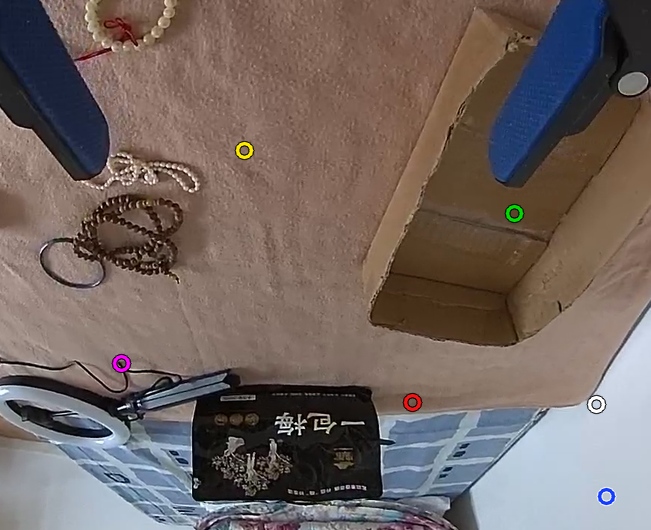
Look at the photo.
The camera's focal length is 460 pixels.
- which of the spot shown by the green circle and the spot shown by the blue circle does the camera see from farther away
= spot shown by the blue circle
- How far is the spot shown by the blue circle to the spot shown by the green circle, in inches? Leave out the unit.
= 19.2
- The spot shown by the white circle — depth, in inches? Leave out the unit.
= 23.4
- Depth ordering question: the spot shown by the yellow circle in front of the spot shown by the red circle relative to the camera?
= Yes
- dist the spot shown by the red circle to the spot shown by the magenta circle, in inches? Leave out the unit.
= 15.9
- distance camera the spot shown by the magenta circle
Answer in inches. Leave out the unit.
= 21.4
